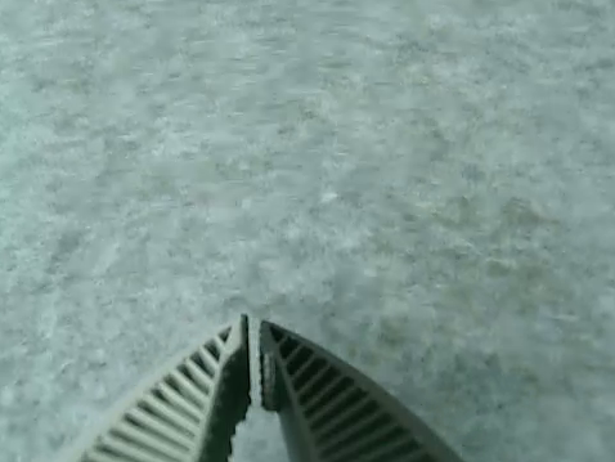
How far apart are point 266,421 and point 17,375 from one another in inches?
3.05

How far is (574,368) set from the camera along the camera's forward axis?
0.532ft

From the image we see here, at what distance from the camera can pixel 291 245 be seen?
187mm

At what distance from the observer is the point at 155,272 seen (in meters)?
0.186

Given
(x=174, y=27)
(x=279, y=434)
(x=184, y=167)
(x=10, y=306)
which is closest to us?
(x=279, y=434)

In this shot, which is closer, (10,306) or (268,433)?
(268,433)

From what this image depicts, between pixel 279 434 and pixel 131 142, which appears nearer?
pixel 279 434

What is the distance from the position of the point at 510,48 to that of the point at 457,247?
0.290 ft

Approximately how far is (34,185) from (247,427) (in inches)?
4.60

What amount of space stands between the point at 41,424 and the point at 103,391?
0.019 metres

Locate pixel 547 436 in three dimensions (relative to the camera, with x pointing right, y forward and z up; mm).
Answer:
(63, 154, -54)

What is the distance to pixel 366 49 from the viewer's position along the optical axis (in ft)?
0.745

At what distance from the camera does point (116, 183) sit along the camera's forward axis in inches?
8.06

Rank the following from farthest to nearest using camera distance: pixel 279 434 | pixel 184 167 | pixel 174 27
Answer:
pixel 174 27 > pixel 184 167 > pixel 279 434

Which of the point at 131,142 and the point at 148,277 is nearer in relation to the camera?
the point at 148,277

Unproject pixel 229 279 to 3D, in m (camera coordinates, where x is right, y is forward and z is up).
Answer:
(-0.025, 0.183, -0.015)

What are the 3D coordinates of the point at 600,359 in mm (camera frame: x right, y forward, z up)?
(81, 163, -36)

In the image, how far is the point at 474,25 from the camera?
22.9 centimetres

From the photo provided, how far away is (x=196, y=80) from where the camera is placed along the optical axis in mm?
226

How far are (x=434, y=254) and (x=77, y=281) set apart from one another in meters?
0.114

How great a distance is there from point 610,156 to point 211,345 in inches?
5.87

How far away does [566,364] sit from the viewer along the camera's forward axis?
16.3 centimetres

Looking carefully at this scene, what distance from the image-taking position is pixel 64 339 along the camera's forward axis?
0.582ft
